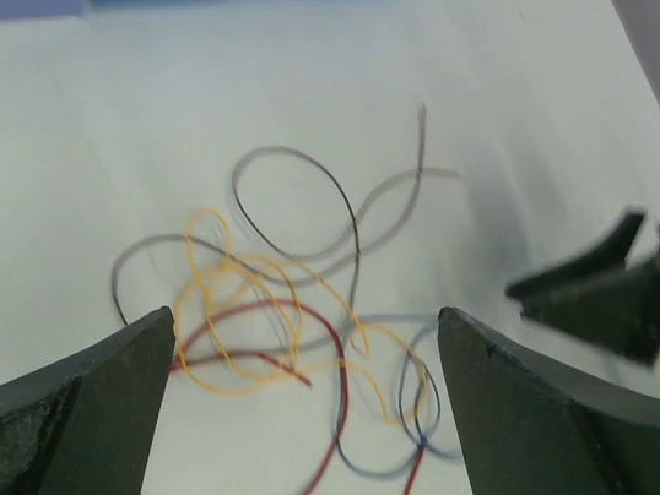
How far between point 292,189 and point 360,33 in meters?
0.181

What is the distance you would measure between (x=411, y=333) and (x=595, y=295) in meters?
0.143

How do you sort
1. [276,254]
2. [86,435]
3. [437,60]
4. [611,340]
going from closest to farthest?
1. [86,435]
2. [611,340]
3. [276,254]
4. [437,60]

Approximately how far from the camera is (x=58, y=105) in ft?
1.104

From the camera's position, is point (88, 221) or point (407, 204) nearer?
point (88, 221)

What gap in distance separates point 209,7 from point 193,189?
0.165 metres

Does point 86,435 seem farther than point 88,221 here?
No

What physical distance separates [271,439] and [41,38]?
33.7cm

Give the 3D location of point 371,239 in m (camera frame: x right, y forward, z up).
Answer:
(0.035, 0.412, 0.007)

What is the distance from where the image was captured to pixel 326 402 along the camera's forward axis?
361 millimetres

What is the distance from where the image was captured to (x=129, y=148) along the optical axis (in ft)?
1.146

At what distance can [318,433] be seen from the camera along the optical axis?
0.353 m

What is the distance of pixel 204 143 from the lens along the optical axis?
0.374 meters

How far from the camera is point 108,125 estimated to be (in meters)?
0.347

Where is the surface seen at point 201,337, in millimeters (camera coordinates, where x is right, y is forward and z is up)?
(-91, 336, -64)

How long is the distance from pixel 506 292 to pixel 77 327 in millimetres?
334

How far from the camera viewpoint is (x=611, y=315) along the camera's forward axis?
31.4 cm

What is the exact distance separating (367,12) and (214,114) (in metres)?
0.199

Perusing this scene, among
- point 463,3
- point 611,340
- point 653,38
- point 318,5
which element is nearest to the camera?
point 611,340

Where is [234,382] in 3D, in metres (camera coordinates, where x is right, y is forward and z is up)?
(-0.068, 0.338, -0.097)

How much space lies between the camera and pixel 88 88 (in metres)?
0.348

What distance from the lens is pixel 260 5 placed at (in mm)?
426

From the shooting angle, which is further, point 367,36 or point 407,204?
point 367,36
